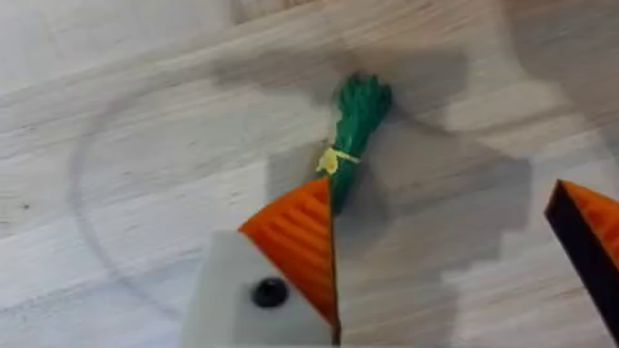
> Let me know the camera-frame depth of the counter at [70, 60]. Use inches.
12.7 inches
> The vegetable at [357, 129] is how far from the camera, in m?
0.303 metres
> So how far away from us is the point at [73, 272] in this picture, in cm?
34.3 centimetres
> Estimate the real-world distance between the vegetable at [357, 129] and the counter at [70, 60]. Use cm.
19.7 centimetres
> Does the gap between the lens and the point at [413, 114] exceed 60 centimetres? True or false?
false
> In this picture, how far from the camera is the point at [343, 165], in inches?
12.0 inches
